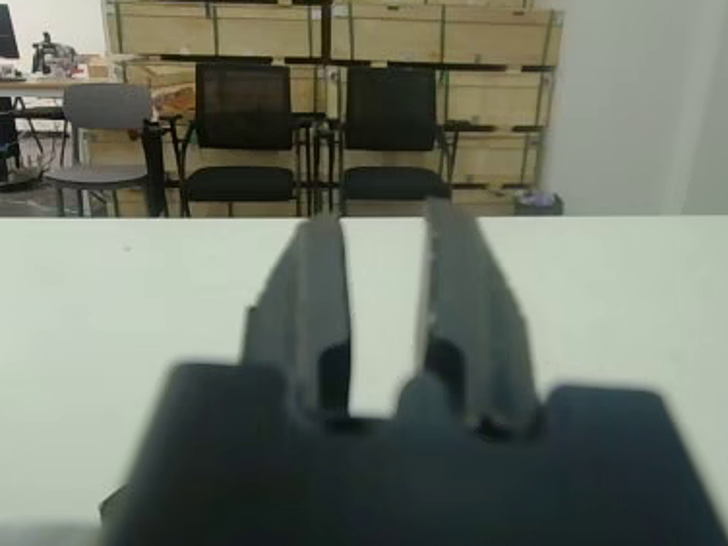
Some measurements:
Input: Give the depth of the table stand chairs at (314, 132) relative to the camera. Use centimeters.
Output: 260.1 centimeters
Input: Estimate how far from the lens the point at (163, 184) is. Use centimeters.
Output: 229.7 centimeters
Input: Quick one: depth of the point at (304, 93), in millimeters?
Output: 2781 millimeters
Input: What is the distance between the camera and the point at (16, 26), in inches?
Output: 150.5 inches
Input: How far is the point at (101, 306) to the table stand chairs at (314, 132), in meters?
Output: 2.286 meters
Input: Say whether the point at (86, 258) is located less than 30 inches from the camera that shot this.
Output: yes
